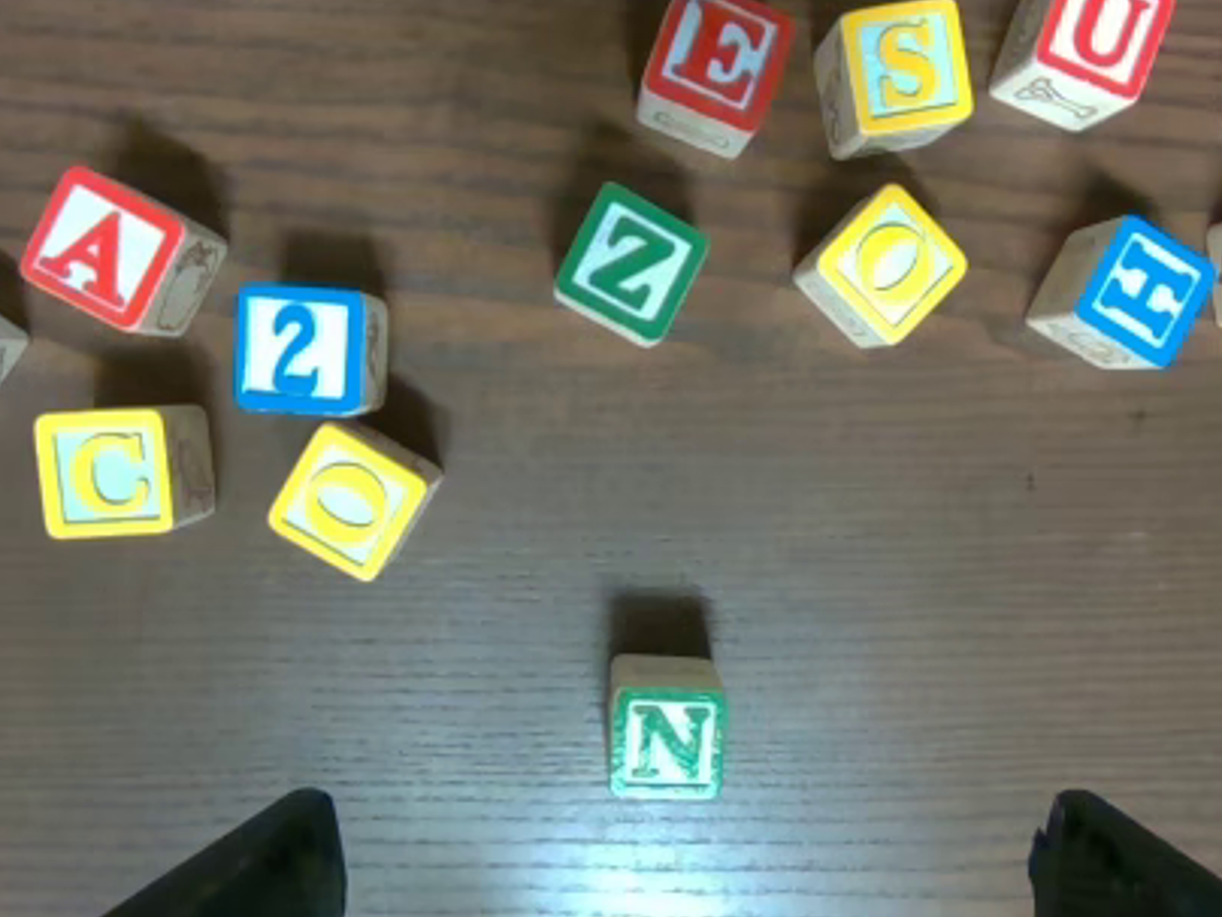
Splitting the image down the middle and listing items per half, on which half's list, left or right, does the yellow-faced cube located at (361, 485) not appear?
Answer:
right
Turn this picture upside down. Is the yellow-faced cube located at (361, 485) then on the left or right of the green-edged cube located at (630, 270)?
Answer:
right
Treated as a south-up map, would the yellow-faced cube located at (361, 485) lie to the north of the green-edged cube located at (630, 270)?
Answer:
yes
